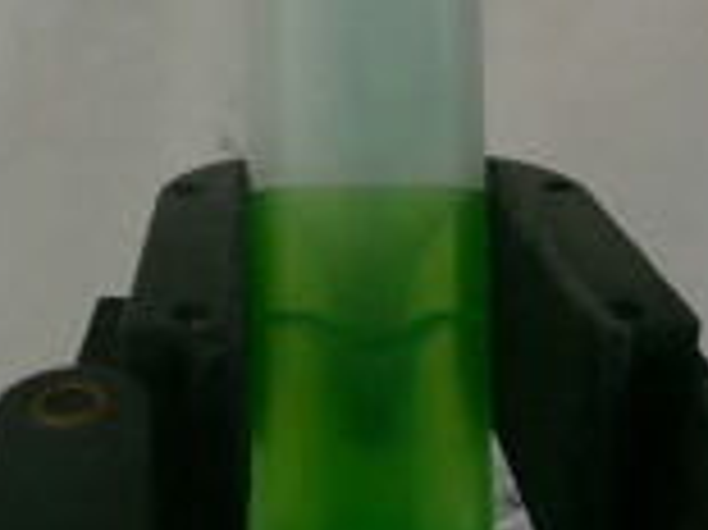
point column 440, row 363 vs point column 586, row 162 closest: point column 440, row 363
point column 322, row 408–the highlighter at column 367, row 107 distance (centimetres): 2.6
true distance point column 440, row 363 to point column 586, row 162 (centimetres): 8.7
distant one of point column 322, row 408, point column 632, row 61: point column 632, row 61
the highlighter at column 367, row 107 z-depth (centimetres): 8.4
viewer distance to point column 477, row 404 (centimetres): 8.6
